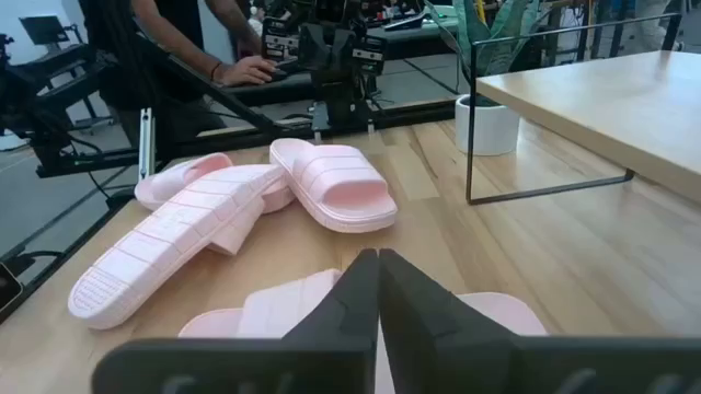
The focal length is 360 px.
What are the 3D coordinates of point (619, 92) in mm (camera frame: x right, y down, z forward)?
(203, -80, 261)

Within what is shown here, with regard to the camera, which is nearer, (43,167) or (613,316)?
(613,316)

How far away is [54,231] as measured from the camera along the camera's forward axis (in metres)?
2.352

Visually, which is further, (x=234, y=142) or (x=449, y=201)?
(x=234, y=142)

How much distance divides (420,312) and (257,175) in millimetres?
371

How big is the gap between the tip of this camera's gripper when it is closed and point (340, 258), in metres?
0.262

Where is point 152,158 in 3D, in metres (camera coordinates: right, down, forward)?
(-0.361, -0.079, 0.664)

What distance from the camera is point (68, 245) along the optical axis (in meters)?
0.466

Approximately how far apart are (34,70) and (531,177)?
89.3 centimetres

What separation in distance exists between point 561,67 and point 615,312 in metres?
0.233

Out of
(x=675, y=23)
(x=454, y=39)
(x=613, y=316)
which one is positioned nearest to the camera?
(x=613, y=316)

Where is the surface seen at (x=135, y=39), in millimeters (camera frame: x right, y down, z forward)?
(-374, -285, 627)

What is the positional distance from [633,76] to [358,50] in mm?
351

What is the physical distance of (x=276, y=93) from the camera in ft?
3.283

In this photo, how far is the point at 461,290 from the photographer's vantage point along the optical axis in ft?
1.005

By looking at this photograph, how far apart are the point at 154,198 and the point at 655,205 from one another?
0.616 metres

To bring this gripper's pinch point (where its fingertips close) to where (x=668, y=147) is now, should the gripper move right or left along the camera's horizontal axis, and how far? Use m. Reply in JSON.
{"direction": "right", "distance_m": 0.152}

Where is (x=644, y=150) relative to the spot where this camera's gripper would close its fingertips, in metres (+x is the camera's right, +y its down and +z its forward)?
(0.138, -0.043, 0.066)

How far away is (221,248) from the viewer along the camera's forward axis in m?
0.375

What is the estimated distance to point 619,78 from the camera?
0.294 metres

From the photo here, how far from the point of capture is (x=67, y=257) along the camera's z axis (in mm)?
440

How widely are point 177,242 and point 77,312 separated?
0.101 meters

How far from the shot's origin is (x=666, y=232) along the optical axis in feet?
1.116

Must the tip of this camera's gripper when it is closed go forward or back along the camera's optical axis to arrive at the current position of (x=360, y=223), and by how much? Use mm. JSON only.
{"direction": "forward", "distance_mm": 252}

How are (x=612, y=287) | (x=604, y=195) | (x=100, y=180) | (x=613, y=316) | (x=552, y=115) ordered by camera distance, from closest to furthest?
(x=552, y=115) → (x=613, y=316) → (x=612, y=287) → (x=604, y=195) → (x=100, y=180)

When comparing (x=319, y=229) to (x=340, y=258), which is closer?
(x=340, y=258)

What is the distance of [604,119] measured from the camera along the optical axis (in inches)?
8.65
